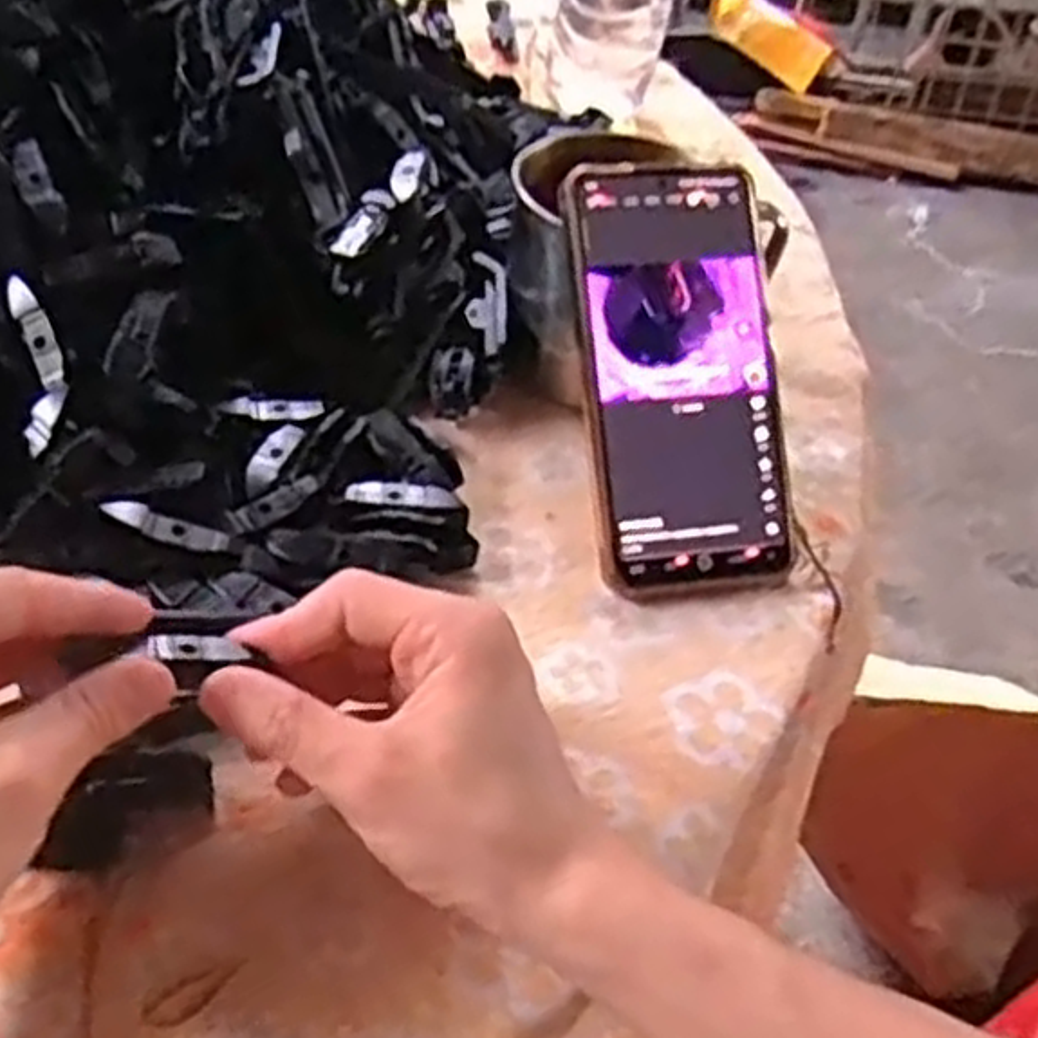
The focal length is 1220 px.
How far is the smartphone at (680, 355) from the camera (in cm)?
48.3
